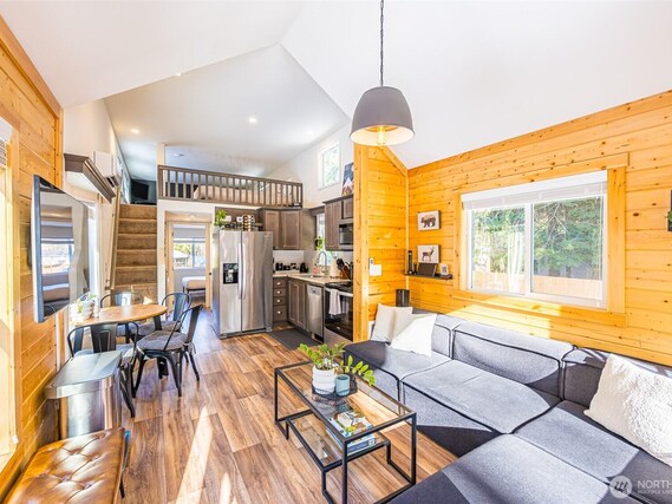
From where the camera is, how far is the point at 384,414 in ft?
8.57

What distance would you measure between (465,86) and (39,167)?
3.27 m

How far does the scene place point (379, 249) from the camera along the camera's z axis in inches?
154

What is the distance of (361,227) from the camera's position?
3.78 meters

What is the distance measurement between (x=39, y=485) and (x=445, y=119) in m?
3.87

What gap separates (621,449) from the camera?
1.66 metres

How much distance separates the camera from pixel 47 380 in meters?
2.05

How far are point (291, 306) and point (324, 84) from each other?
3608 millimetres

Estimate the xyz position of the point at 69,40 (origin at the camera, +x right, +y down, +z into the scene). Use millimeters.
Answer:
(-1516, -1202, 1751)

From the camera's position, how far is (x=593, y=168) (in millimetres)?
2386

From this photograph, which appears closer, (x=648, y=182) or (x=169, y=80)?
(x=648, y=182)

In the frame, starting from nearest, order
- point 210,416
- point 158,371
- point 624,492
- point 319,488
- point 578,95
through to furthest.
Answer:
point 624,492
point 319,488
point 578,95
point 210,416
point 158,371

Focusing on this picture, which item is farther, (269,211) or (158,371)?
(269,211)

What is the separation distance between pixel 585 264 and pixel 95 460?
3.58 m

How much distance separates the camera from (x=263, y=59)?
11.8 feet

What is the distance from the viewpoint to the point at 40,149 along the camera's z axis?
1.99 m

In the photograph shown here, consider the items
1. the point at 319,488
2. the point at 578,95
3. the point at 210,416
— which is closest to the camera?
the point at 319,488

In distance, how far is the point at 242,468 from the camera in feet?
6.89

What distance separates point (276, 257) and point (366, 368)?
4.49 meters

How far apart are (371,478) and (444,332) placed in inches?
62.0

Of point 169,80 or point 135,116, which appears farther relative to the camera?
point 135,116

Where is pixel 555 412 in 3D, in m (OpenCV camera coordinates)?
(1.49, 1.09, 2.03)

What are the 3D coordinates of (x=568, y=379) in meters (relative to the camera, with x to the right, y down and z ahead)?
(1.71, 0.94, 2.21)
